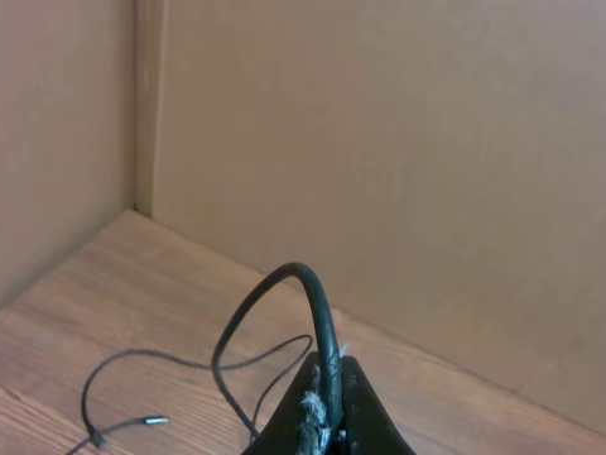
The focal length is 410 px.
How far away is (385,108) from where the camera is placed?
21.82 inches

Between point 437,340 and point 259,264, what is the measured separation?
0.381 meters

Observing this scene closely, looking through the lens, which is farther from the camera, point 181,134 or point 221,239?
point 221,239

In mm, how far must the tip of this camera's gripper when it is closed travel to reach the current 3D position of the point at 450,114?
504

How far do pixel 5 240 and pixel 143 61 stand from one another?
339 millimetres

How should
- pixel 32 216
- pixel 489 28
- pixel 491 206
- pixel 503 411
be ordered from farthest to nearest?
pixel 503 411 → pixel 32 216 → pixel 491 206 → pixel 489 28

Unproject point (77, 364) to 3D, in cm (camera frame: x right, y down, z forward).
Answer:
(-33.7, 20.6, 64.2)

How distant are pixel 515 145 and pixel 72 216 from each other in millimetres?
724

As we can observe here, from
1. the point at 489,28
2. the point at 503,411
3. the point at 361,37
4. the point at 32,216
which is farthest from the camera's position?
the point at 503,411

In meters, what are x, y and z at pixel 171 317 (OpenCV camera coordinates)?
(-0.227, 0.157, 0.731)

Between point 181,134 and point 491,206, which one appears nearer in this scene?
point 491,206

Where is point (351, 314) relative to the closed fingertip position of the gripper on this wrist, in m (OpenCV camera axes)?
(0.092, 0.141, 0.729)

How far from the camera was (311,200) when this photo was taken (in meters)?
0.696

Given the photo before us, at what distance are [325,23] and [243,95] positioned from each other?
0.559 feet

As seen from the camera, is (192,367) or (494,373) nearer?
(192,367)

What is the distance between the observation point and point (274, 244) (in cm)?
78.9

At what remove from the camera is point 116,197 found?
0.844m

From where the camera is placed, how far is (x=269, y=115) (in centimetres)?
63.1

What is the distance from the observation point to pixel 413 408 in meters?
0.713

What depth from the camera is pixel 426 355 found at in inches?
31.45

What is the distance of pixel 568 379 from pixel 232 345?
0.616 m

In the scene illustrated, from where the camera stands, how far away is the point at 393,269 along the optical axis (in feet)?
2.351

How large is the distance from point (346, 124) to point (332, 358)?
53.7 centimetres

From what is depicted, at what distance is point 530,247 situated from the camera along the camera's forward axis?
59.0 cm

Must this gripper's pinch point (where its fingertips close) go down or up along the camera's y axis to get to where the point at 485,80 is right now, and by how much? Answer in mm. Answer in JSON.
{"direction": "up", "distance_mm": 215}

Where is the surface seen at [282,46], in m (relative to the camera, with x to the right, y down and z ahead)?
(-0.027, -0.246, 0.560)

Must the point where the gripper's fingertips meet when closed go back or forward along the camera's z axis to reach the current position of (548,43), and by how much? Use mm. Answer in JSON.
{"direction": "forward", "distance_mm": 343}
